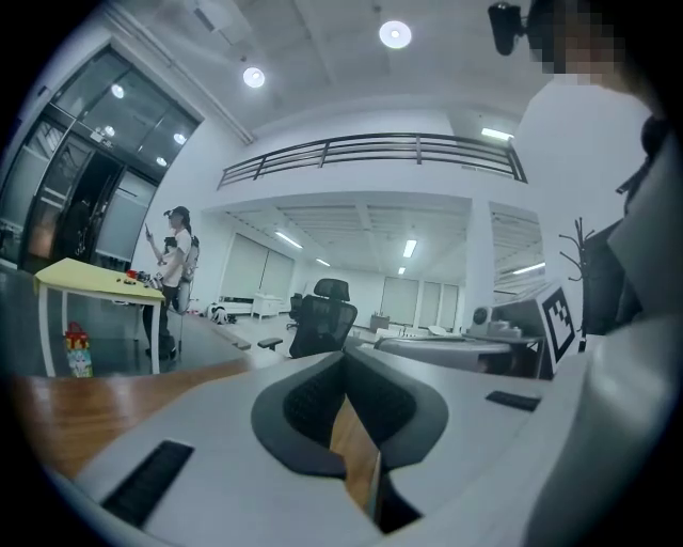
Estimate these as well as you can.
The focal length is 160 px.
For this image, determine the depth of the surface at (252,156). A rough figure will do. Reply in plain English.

The surface at (252,156) sits about 315 centimeters away.

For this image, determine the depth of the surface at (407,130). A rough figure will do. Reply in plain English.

The surface at (407,130) sits about 214 centimeters away.

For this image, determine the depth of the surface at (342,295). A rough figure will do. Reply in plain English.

The surface at (342,295) sits about 136 centimeters away.

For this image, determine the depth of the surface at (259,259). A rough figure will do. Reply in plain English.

The surface at (259,259) sits about 512 centimeters away.

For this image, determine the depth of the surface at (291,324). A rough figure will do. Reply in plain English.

The surface at (291,324) sits about 493 centimeters away.

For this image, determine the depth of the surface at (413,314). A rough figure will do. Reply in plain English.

The surface at (413,314) sits about 526 centimeters away.

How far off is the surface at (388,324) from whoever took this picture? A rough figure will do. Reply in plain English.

Its depth is about 542 centimeters.

